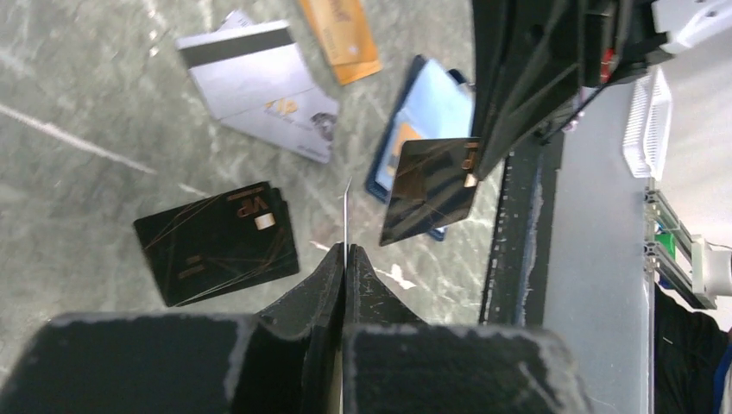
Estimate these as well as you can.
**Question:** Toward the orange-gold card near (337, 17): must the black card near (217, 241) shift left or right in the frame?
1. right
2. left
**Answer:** 1. right

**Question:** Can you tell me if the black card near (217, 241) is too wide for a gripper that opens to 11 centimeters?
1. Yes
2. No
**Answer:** 2. No

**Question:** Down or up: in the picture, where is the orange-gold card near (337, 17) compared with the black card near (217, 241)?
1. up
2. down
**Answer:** 1. up

